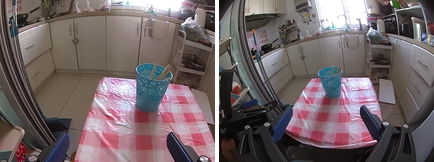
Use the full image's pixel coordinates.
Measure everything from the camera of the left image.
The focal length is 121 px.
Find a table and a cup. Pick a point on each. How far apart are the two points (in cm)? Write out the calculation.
Table: pixel (138, 144), depth: about 36.5 cm
Cup: pixel (152, 89), depth: about 39.4 cm
Offset in the image plane: about 18.6 cm
Depth offset = 39.4 - 36.5 = 2.9 cm
Distance = sqrt(offset in the image plane^2 + depth offset^2) = sqrt(18.6^2 + 2.9^2) = 18.8 cm
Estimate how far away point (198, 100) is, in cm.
78.9
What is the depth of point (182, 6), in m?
1.040
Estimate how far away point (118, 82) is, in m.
0.619
